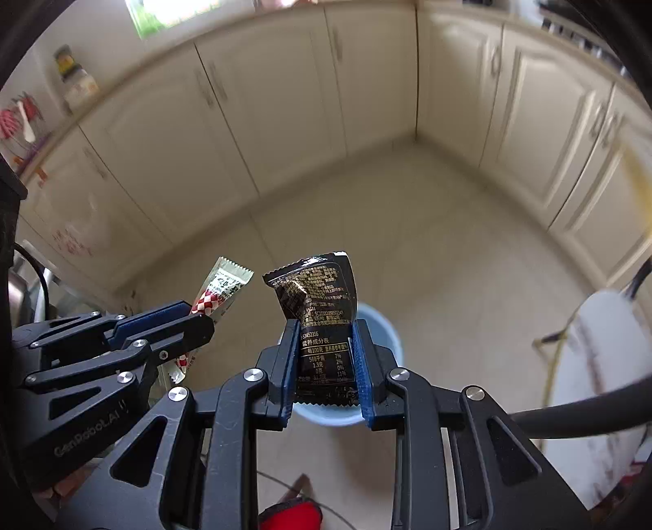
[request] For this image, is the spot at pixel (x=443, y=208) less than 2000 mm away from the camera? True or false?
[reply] true
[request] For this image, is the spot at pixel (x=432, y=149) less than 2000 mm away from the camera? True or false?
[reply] true
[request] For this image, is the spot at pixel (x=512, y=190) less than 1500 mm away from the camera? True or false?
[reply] true
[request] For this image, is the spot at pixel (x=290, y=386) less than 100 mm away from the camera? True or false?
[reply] true
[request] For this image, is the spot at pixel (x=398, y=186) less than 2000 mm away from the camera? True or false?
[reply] true
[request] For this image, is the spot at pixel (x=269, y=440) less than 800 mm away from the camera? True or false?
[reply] true
